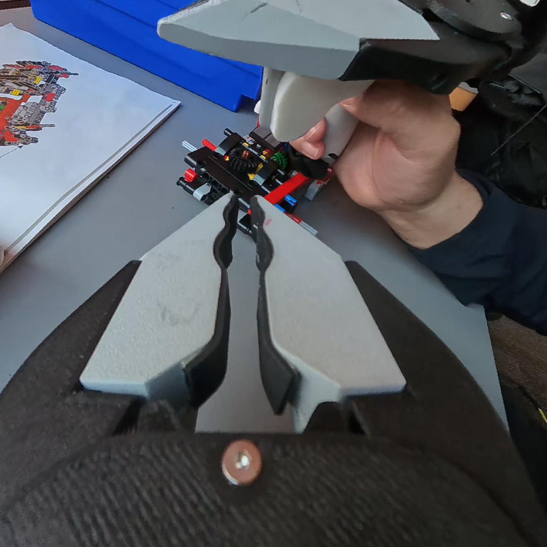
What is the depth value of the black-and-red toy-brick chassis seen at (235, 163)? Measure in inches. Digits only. 8.3
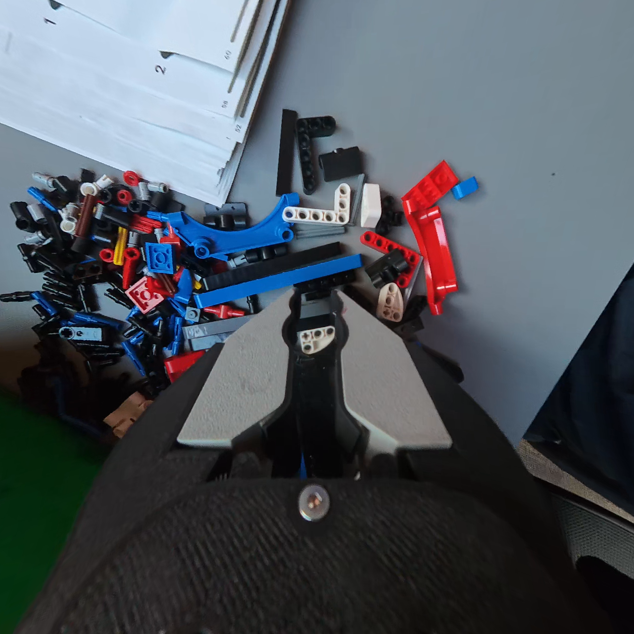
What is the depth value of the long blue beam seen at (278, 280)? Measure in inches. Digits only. 6.2
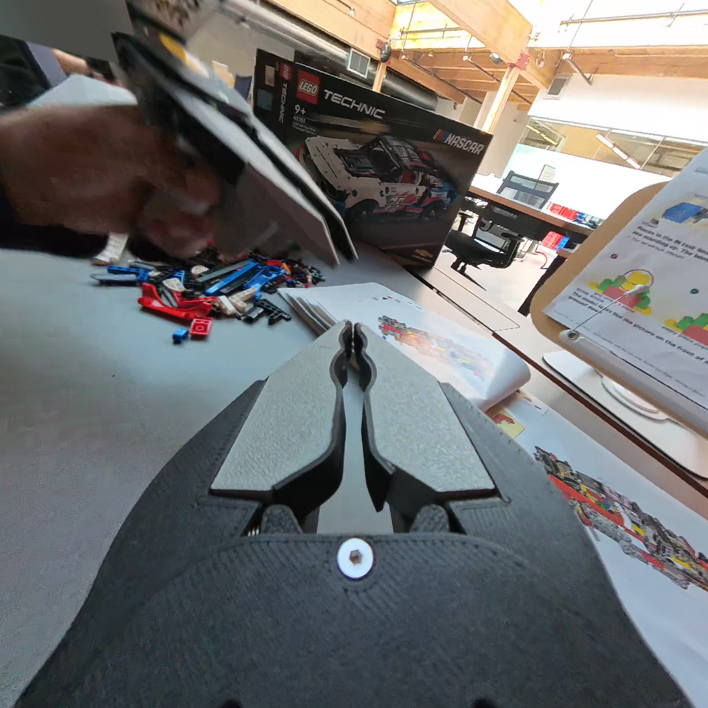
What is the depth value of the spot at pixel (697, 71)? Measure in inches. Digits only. 173.7
